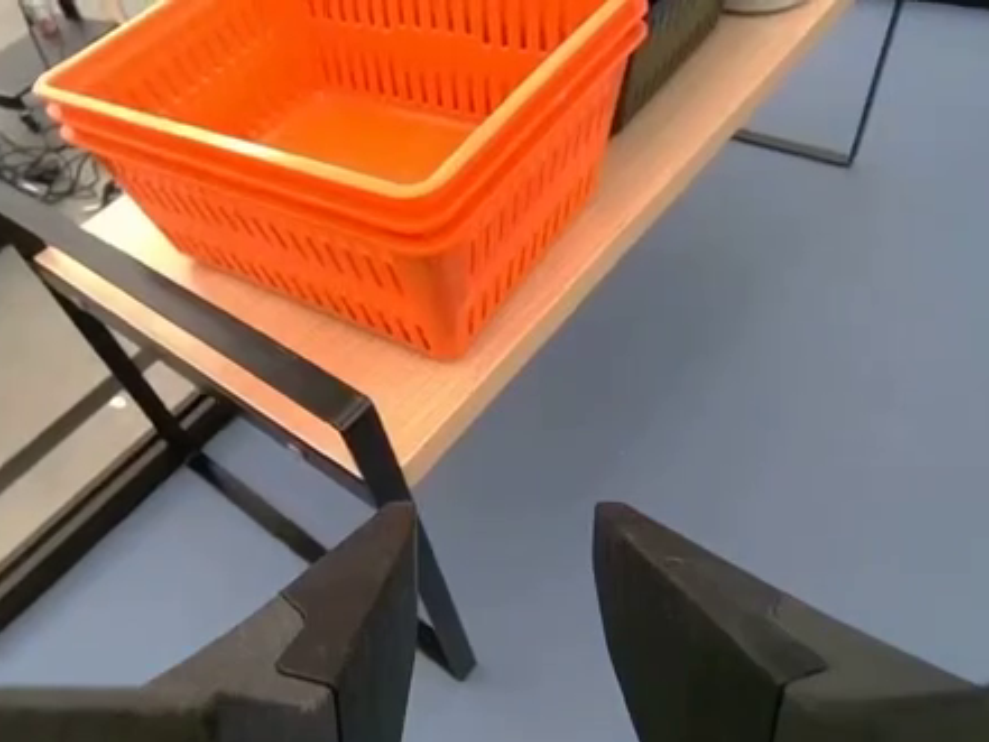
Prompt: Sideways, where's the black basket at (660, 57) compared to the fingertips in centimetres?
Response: right: 6.8

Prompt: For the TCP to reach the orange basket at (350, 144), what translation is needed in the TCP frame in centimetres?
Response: left: 4.4, up: 5.6 and forward: 19.8

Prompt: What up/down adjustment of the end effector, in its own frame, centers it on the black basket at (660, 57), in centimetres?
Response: up: 8.6

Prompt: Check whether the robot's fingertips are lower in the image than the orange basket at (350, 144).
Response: yes

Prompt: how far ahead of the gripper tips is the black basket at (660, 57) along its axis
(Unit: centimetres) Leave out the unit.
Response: 18.9

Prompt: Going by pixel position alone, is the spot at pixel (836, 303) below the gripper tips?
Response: no

